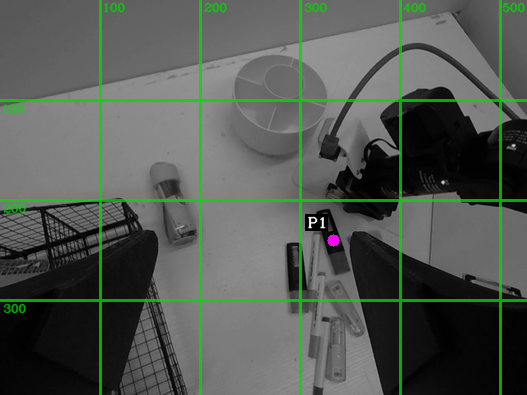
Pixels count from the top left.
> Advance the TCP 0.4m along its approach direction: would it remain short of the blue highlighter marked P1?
No.
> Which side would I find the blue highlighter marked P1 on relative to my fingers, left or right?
right
